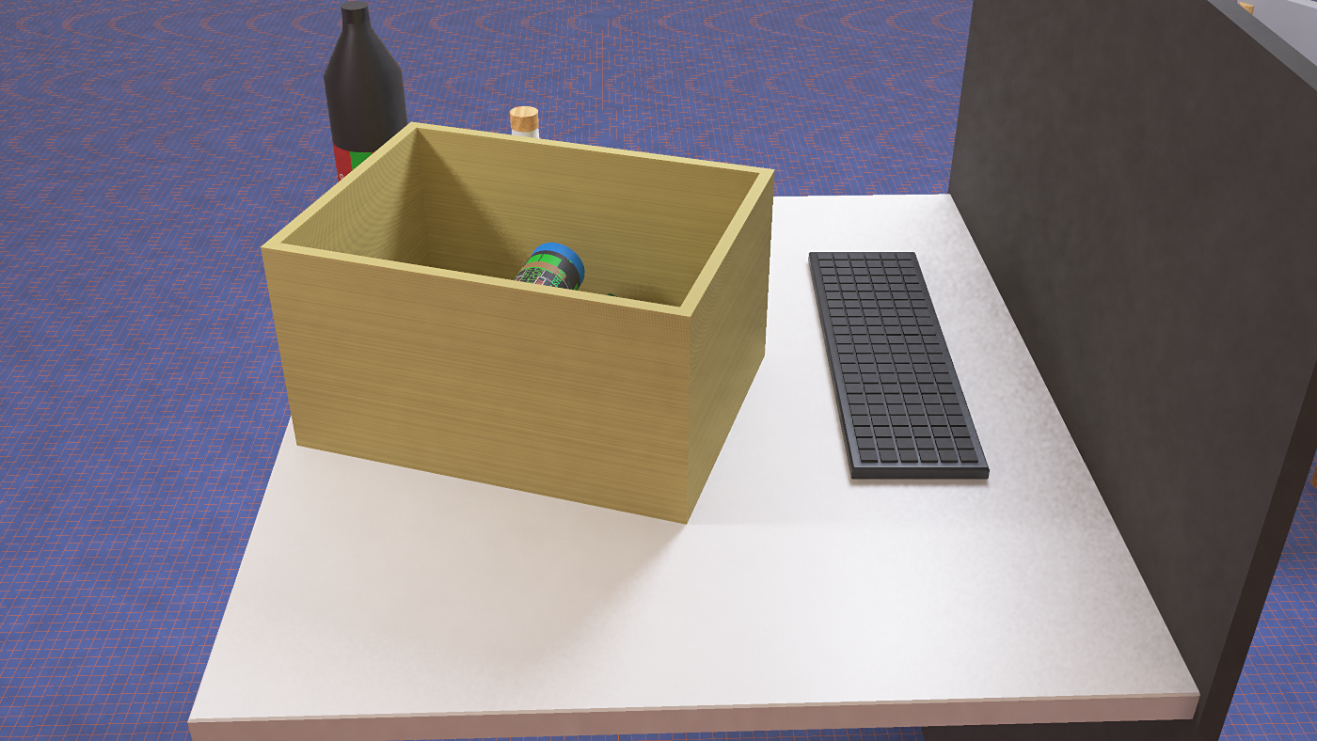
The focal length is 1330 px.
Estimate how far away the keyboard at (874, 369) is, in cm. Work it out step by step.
Actual span ≈ 13.4 cm
Edge pixels: (831, 378), (949, 355)
Apparent span = √((949 − 831)² + (378 − 355)²) = 120 px
Depth = focal length × actual span / apparent span = 1330 × 13.4 / 120 = 148.5 cm
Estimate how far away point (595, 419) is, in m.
1.180
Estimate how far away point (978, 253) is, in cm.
164.9
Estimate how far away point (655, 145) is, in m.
3.837
